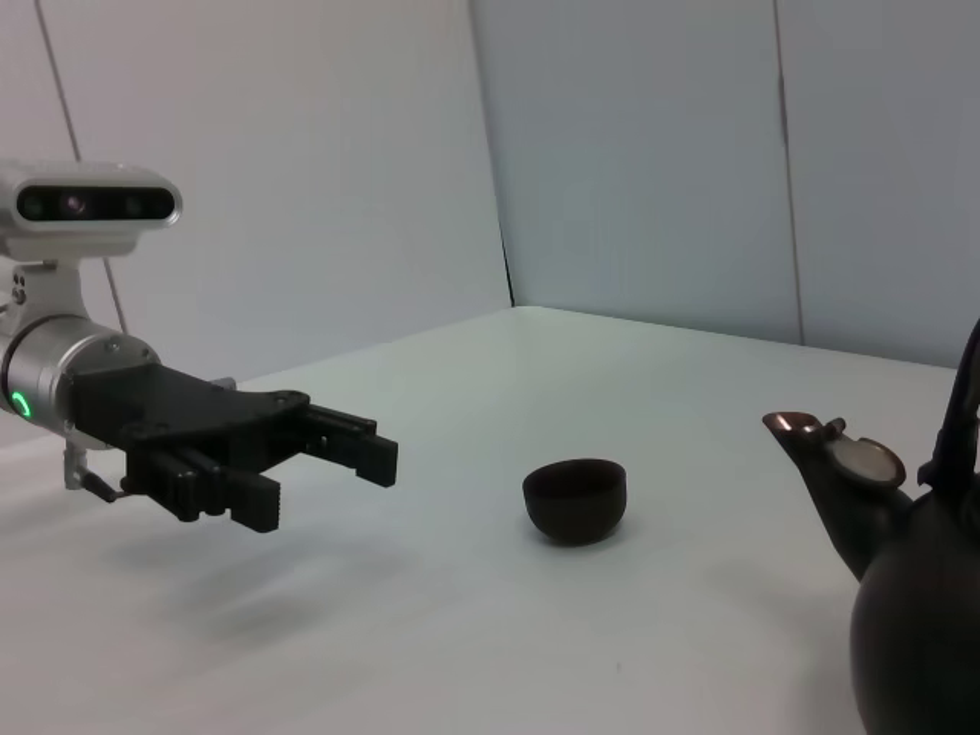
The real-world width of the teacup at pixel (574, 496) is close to 5 centimetres.
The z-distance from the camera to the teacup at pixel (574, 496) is 47 centimetres.
